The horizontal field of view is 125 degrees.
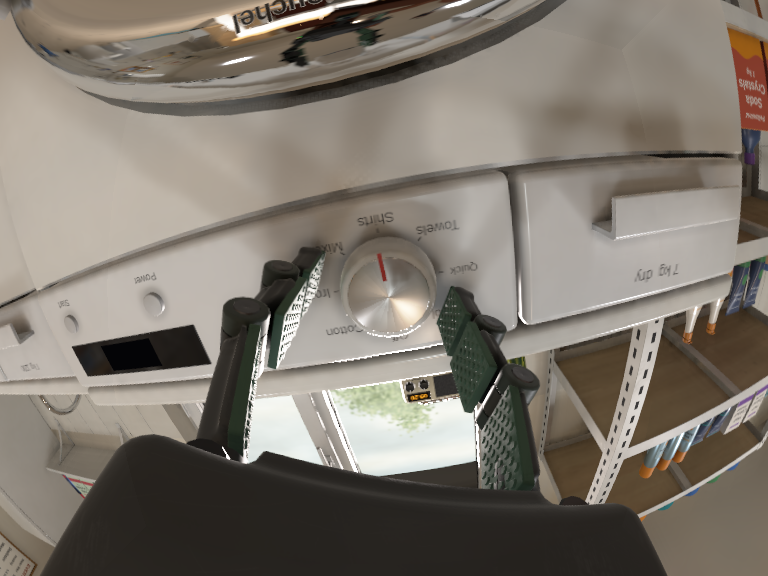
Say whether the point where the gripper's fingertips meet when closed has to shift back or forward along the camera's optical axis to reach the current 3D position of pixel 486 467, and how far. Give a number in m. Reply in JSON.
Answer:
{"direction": "back", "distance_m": 0.071}

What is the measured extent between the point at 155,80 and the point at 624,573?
21.7 centimetres

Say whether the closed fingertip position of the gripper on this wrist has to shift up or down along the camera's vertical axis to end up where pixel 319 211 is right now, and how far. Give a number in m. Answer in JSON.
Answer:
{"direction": "up", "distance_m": 0.048}

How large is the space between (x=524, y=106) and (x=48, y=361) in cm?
48.1

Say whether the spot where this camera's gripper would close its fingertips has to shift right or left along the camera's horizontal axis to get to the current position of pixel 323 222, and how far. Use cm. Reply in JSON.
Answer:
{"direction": "left", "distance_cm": 3.1}

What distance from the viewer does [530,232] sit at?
0.184 metres

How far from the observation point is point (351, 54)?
0.125m

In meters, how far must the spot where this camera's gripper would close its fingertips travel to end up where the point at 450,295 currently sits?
0.038

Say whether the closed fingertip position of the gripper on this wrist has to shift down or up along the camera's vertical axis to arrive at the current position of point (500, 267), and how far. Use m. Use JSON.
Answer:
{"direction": "up", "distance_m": 0.020}

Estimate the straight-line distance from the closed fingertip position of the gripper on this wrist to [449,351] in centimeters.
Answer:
3.9

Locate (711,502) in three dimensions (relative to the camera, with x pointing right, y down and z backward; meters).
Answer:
(1.807, 1.183, -1.067)

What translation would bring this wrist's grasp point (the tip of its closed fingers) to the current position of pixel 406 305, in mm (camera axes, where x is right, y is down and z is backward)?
(12, 1, -8)

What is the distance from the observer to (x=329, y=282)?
0.195 m

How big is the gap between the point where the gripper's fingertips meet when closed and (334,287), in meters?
0.039

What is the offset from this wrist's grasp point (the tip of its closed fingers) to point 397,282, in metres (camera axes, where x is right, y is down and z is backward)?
(0.007, -0.011, -0.003)

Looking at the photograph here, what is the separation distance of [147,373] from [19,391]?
0.330 metres

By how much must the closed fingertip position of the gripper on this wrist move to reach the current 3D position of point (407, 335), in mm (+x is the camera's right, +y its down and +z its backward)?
(14, 20, -38)

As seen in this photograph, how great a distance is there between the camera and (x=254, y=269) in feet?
0.630

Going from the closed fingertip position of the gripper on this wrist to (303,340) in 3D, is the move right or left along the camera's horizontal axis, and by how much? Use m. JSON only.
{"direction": "left", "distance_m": 0.049}

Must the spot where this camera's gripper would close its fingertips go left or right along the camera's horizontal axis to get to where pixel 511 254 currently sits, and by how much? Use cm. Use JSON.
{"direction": "right", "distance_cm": 7.3}
